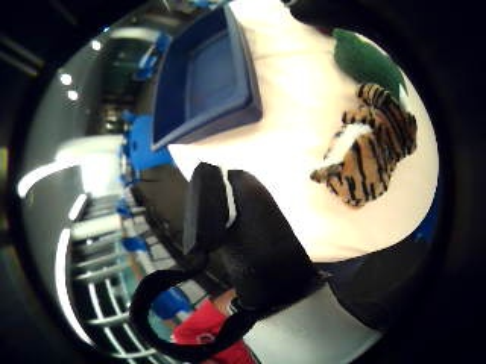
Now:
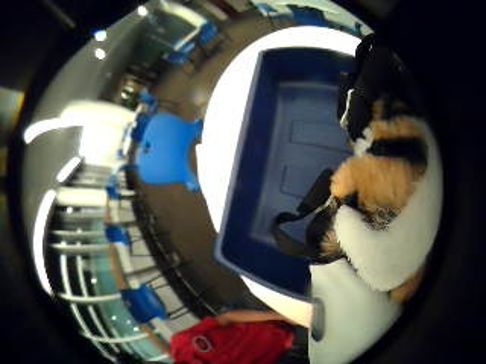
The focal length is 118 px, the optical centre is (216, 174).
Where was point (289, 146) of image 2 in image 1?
[196, 78]
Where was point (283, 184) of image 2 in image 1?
[197, 99]
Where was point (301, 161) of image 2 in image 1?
[203, 80]
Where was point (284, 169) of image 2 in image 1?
[196, 91]
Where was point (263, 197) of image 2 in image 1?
[189, 115]
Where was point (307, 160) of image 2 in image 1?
[206, 77]
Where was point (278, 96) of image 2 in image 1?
[189, 60]
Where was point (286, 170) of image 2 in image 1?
[197, 91]
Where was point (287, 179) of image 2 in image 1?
[198, 95]
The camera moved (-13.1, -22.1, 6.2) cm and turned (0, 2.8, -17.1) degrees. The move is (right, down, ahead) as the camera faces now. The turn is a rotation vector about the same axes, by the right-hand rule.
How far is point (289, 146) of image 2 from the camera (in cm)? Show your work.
Match in image 1: (196, 78)
Lens distortion: too large to triangulate
Estimated depth ≈ 20.8 cm
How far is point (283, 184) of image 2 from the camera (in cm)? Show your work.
Match in image 1: (197, 99)
Lens distortion: too large to triangulate
Estimated depth ≈ 20.6 cm
